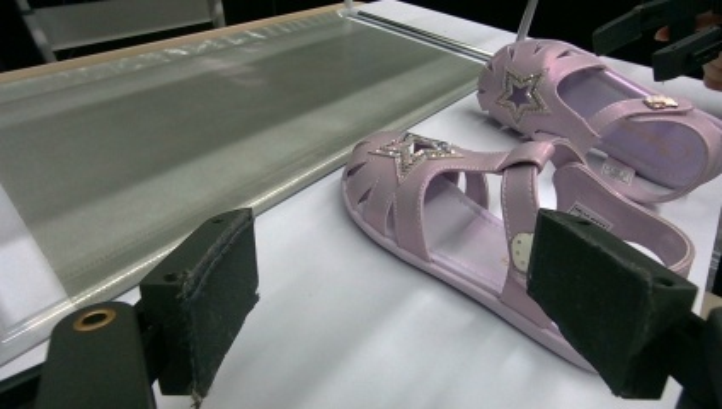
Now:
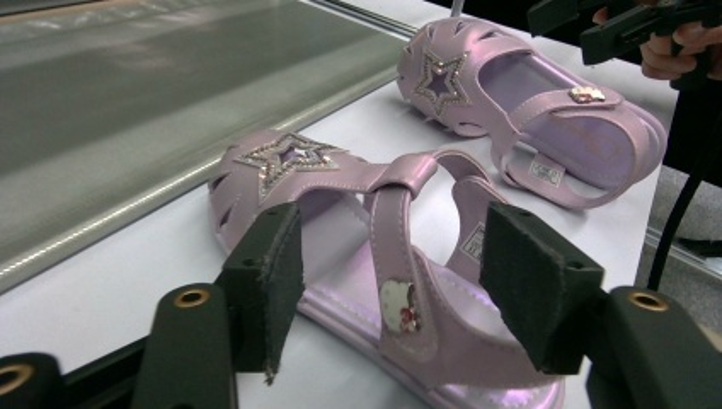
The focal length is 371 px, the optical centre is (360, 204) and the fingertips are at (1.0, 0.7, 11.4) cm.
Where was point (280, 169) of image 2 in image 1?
[413, 158]
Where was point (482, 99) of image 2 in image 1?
[561, 108]
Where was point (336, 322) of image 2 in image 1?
[460, 278]
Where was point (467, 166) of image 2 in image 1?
[568, 155]
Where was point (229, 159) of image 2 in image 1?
[363, 152]
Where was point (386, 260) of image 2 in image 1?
[517, 219]
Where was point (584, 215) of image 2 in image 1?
[656, 209]
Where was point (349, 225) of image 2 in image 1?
[457, 208]
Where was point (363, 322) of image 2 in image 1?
[483, 279]
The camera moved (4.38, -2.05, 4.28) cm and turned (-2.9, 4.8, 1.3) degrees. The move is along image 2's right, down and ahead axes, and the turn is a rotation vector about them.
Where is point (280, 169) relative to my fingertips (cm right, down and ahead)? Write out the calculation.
Match in image 1: (413, 158)
Lens distortion: small
With the camera's turn undone = (413, 158) rotated by (2.9, -4.8, -1.3) degrees = (381, 138)
Shift in x = 381 - 280 = 101 px
Pixels from centre = 381 - 360 = 21 px
Depth = (focal length · move right - pixels from centre · move ahead) / shift = (371 · 4.38 - 21 · 4.28) / 101 = (1624.98 - 89.88) / 101 = 1535.1 / 101 = 15.2 cm
Right of the camera = (x - centre x) · depth / focal length = (280 - 360) · 15.2 / 371 = -3.3 cm
Down from the camera = (y - centre y) · depth / focal length = (169 - 204) · 15.2 / 371 = -1.4 cm
From the fingertips = (right, down, depth) - fingertips = (-3.3, -1.4, 15.2) - (1.0, 0.7, 11.4) = (-4.3, -2.1, 3.8) cm
Would the fingertips close on that exact spot? no
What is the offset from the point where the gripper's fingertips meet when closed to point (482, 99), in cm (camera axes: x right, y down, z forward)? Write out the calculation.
Match in image 1: (561, 108)
Lens distortion: small
With the camera's turn undone = (561, 108) rotated by (2.9, -4.8, -1.3) degrees = (523, 88)
Shift in x = 523 - 482 = 41 px
Pixels from centre = 523 - 360 = 163 px
Depth = (focal length · move right - pixels from centre · move ahead) / shift = (371 · 4.38 - 163 · 4.28) / 41 = (1624.98 - 697.64) / 41 = 927.34 / 41 = 22.6 cm
Right of the camera = (x - centre x) · depth / focal length = (482 - 360) · 22.6 / 371 = 7.4 cm
Down from the camera = (y - centre y) · depth / focal length = (99 - 204) · 22.6 / 371 = -6.4 cm
From the fingertips = (right, down, depth) - fingertips = (7.4, -6.4, 22.6) - (1.0, 0.7, 11.4) = (6.4, -7.1, 11.2) cm
Would the fingertips close on that exact spot? no
